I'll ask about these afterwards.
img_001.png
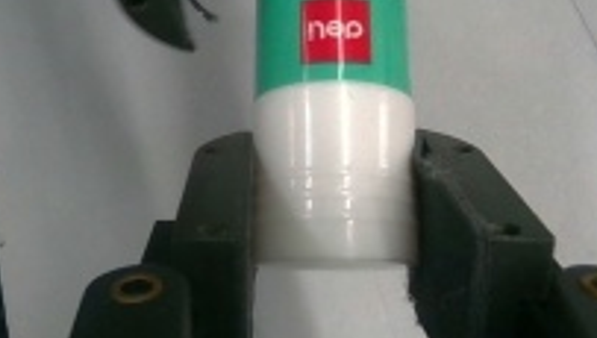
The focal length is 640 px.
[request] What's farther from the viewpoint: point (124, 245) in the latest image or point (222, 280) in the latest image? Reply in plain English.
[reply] Point (124, 245) in the latest image is the more distant one.
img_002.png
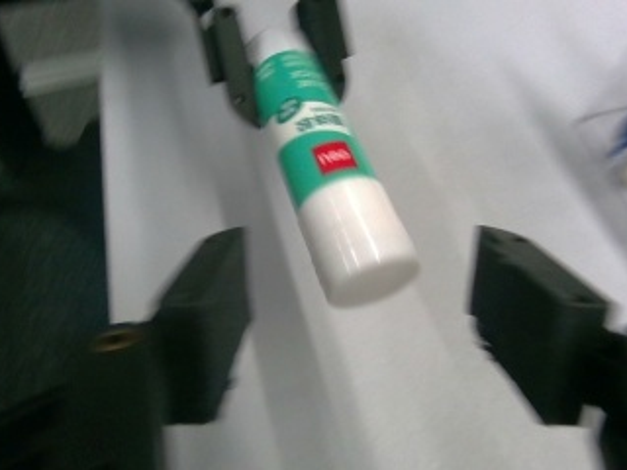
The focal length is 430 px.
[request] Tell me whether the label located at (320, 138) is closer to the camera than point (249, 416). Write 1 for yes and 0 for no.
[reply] 1
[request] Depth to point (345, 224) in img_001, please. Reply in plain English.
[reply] It's roughly 77 mm from the lens.
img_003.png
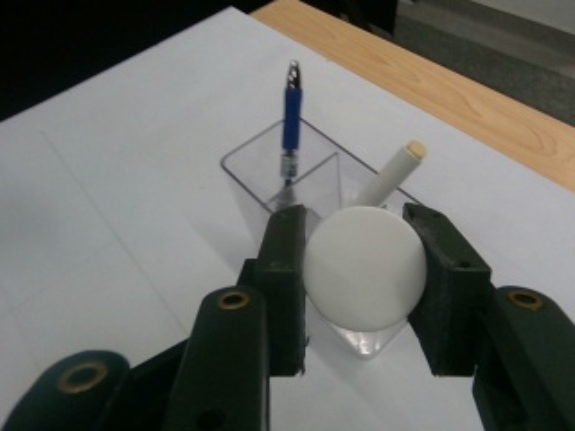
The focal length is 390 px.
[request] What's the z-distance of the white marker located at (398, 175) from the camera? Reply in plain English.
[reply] Estimated at 189 mm.
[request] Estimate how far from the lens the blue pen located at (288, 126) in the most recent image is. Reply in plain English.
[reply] I'd estimate 248 mm.
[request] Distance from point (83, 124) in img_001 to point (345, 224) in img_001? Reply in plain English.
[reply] Estimated: 151 mm.
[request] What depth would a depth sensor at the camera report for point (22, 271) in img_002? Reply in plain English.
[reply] I'd estimate 228 mm.
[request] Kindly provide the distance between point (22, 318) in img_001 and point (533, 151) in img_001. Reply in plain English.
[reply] About 163 mm, straight-line.
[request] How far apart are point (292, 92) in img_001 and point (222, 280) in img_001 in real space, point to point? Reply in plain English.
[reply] About 26 mm.
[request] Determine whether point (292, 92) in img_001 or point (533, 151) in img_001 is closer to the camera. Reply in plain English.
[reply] Point (292, 92) in img_001 is nearer the lens.
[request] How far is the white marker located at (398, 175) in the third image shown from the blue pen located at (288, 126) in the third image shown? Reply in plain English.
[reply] They're about 87 mm apart.
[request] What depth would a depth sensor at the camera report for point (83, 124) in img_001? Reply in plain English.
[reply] It's roughly 206 mm from the lens.
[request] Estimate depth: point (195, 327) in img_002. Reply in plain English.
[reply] About 70 mm from the camera.
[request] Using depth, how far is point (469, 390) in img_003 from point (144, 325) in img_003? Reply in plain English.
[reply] About 228 mm, straight-line.
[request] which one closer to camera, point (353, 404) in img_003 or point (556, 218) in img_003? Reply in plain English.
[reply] Point (353, 404) in img_003.
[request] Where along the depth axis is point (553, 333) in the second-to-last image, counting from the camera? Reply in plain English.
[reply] Roughly 70 mm.
